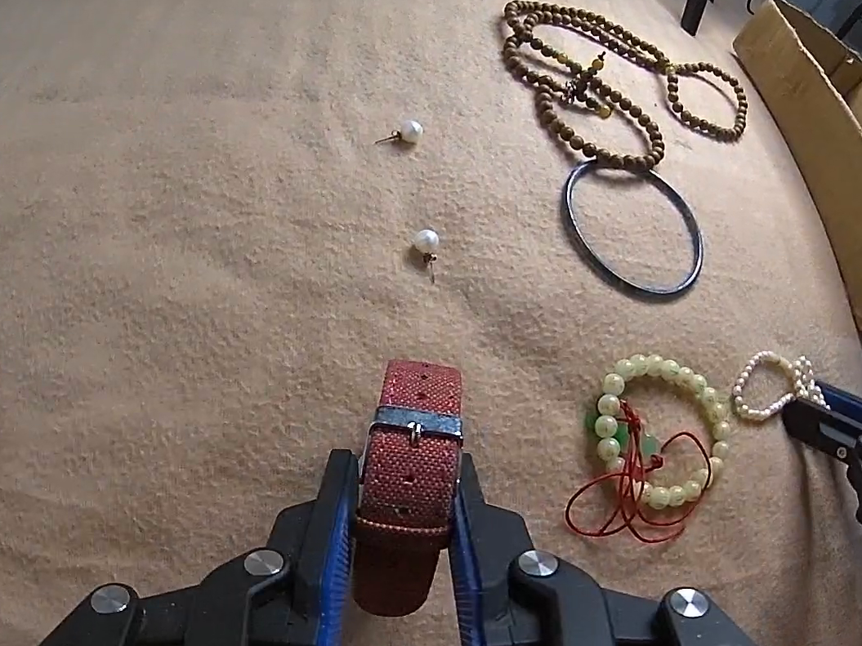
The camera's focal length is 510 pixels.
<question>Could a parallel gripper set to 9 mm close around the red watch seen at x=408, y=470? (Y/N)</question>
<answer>N</answer>
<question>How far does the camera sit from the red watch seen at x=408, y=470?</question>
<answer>10.0 cm</answer>
